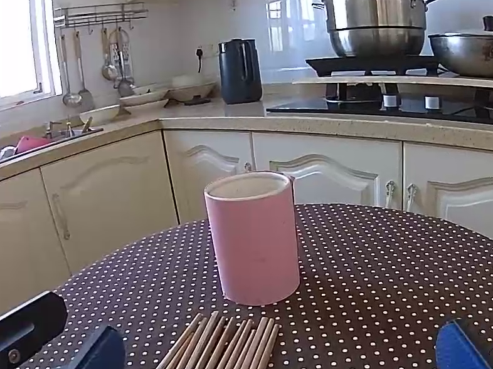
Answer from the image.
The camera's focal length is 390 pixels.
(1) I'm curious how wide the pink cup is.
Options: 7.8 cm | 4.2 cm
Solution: 7.8 cm
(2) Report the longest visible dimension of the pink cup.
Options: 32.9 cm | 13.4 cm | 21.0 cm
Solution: 13.4 cm
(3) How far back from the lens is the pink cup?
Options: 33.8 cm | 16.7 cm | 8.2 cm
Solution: 33.8 cm
